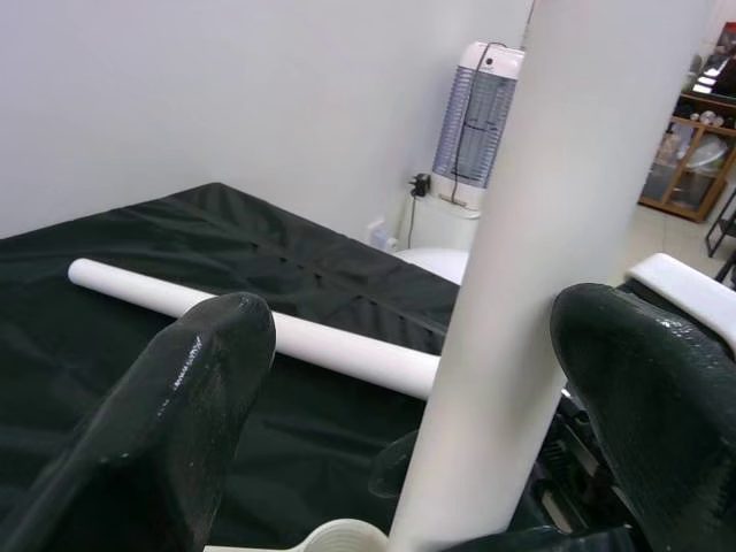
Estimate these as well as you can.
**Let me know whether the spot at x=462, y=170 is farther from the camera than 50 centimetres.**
yes

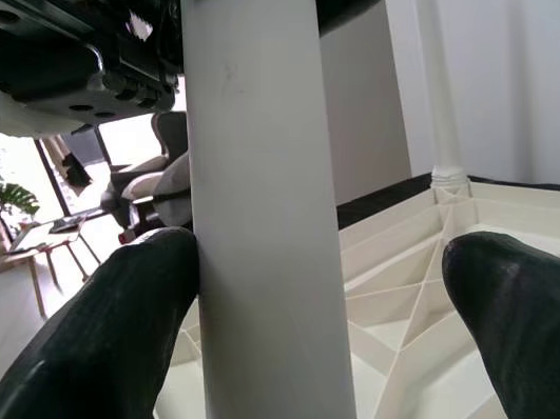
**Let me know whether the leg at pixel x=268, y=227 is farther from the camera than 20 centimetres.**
no

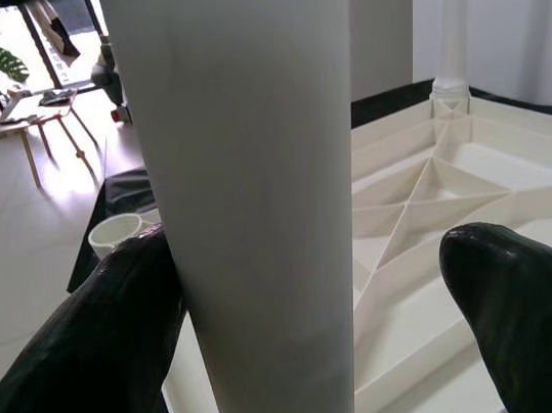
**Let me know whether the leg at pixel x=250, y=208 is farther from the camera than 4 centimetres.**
yes

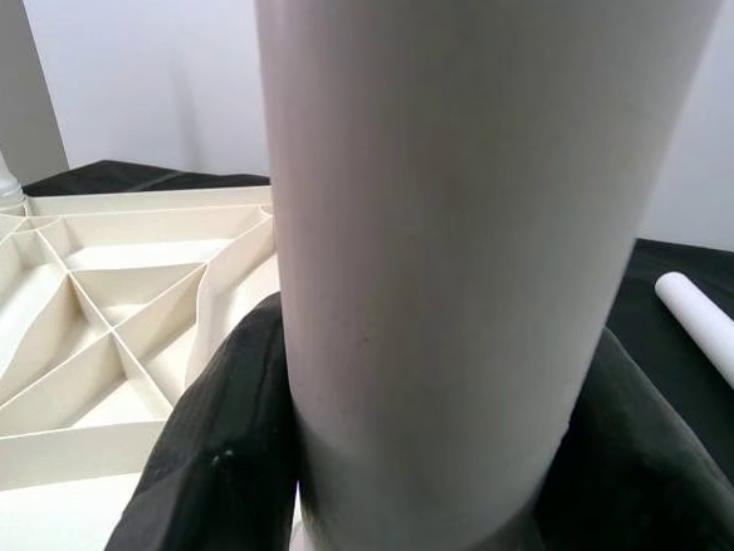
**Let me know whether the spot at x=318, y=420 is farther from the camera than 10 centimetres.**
no

